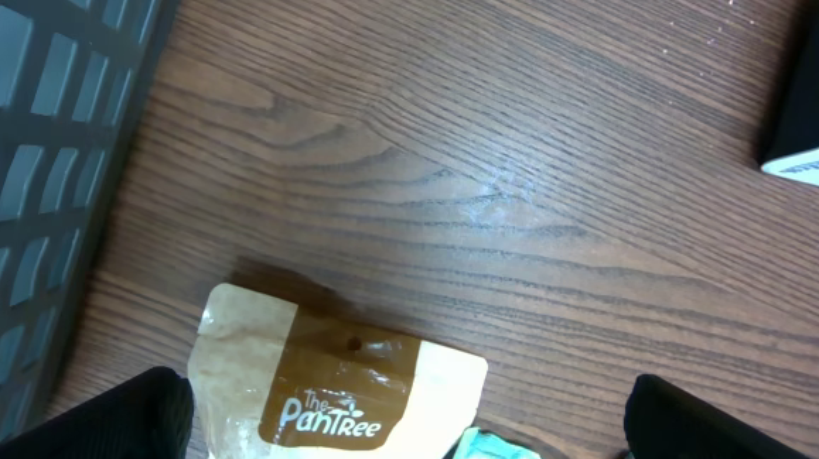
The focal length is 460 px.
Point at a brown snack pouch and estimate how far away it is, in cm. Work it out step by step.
Position in the image: (337, 400)
Opposite edges: (188, 373), (449, 448)
Span in the image = sqrt((449 - 188)^2 + (448 - 373)^2) = 272 px
Physical span: about 14.3 cm
Distance from the camera = focal length * physical span / span in the image = 460 * 14.3 / 272 = 24.2 cm
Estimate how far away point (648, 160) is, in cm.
25.8
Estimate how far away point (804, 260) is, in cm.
27.0
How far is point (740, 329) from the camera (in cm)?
27.2
